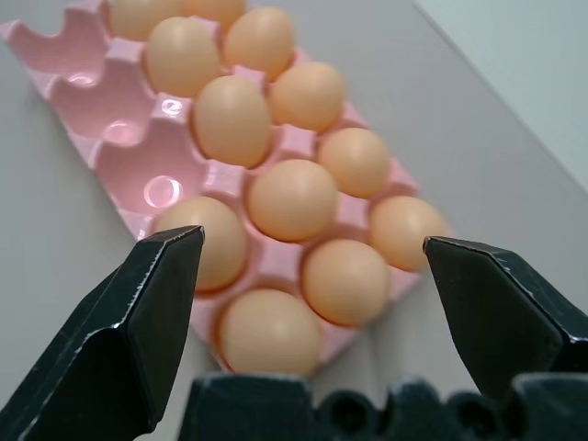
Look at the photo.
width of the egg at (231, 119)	1.5 in
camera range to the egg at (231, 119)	6.8 in
